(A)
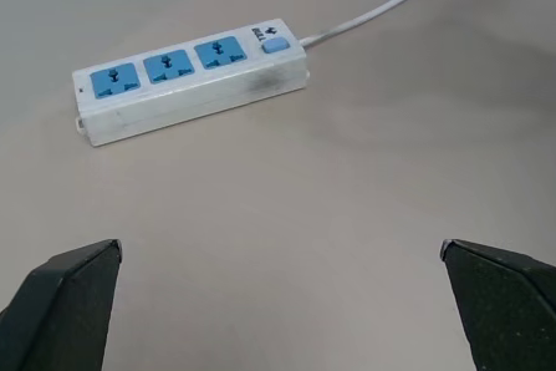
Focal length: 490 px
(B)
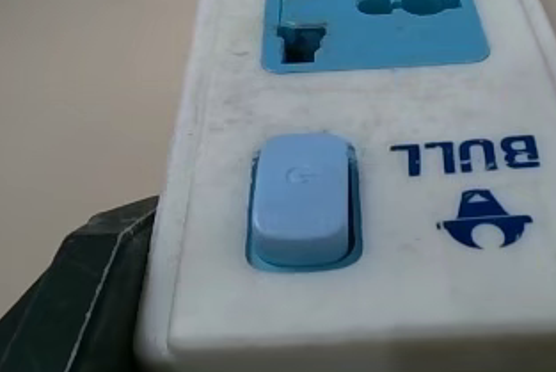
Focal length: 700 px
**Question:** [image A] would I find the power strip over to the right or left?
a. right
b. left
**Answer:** b

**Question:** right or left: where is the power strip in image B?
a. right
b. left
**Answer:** a

